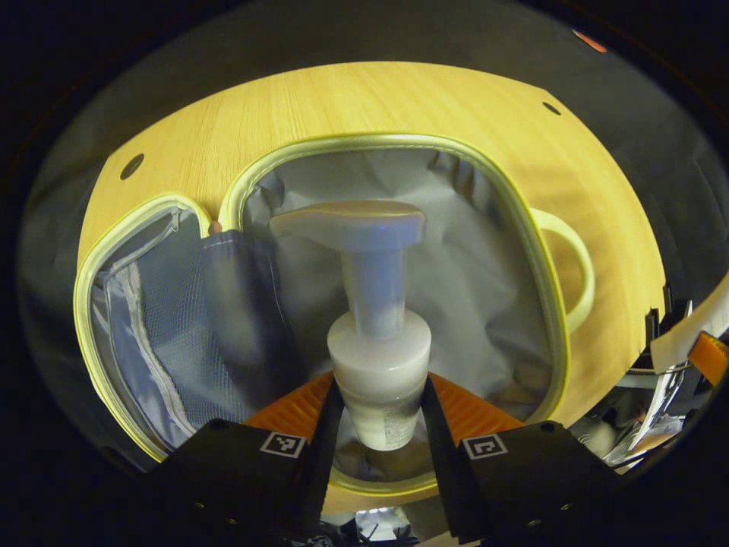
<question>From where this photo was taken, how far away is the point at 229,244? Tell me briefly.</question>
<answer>Depth: 14.4 centimetres.</answer>
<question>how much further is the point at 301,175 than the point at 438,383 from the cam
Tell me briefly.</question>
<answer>About 6.7 centimetres.</answer>
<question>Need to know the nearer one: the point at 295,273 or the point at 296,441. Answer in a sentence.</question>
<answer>Pretty sure it's the point at 296,441.</answer>
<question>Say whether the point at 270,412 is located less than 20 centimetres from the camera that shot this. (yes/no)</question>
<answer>Yes.</answer>
